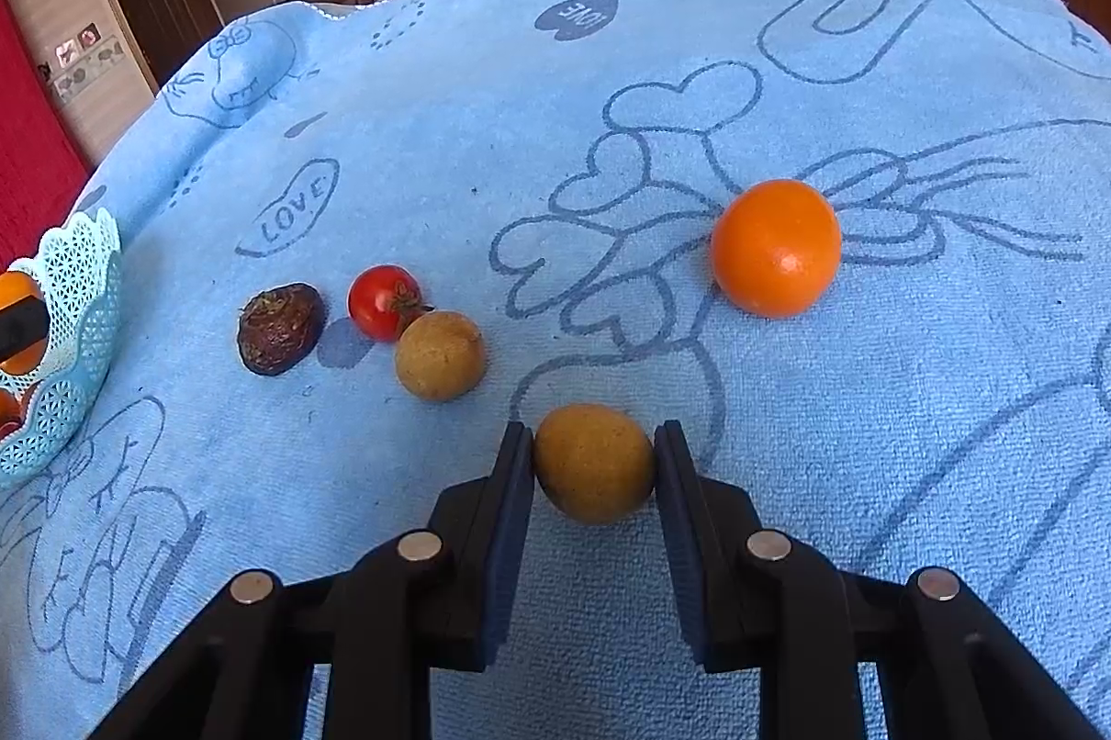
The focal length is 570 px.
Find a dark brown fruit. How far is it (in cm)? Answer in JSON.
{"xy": [279, 329], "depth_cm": 18.9}
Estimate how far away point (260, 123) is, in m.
0.40
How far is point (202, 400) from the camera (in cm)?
19.8
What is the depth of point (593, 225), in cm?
20.7
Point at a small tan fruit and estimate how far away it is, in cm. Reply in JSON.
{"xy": [590, 453], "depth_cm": 11.3}
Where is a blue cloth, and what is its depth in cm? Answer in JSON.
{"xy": [1055, 383], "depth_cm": 11.6}
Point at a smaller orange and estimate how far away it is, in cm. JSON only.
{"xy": [774, 246], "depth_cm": 14.5}
